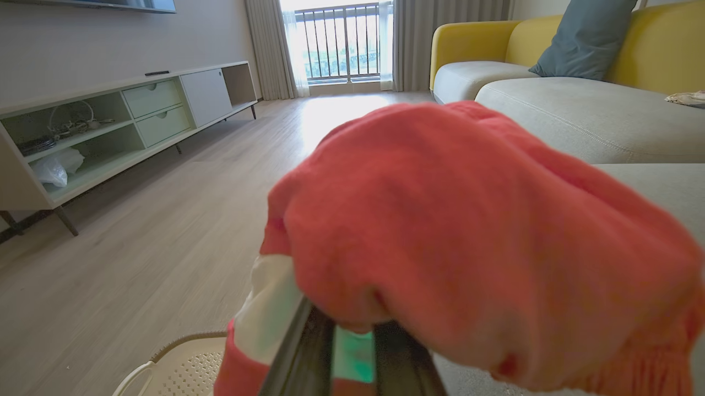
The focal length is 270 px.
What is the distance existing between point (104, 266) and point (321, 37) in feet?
10.27

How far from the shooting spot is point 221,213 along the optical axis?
1111 mm

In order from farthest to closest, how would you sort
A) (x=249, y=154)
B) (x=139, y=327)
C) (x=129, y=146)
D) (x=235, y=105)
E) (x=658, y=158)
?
1. (x=235, y=105)
2. (x=249, y=154)
3. (x=129, y=146)
4. (x=139, y=327)
5. (x=658, y=158)

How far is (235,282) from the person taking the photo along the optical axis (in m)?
0.77

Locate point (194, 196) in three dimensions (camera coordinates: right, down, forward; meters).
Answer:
(-0.726, -0.005, 1.256)

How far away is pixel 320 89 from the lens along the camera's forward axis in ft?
10.96

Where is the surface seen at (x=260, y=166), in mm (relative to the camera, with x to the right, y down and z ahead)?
(-504, -169, 1503)

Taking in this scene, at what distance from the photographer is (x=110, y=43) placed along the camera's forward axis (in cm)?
144.8

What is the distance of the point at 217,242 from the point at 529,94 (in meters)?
1.26

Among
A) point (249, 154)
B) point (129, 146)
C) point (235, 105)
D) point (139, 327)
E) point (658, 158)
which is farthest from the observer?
point (235, 105)

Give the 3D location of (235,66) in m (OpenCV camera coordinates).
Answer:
(-0.926, -1.044, 2.155)

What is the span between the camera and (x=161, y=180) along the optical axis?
4.753ft

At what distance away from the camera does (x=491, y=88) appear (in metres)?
1.27

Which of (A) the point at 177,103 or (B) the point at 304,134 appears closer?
(A) the point at 177,103

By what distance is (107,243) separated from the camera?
3.263 feet

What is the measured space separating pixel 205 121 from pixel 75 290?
124.5 centimetres

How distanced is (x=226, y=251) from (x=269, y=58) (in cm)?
288.5

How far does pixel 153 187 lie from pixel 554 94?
5.927 feet

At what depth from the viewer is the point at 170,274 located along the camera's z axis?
2.710 feet

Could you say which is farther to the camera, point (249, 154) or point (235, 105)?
point (235, 105)

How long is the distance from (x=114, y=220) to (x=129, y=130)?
456mm

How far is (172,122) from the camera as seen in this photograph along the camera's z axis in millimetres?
1521

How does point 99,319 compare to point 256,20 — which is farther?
point 256,20
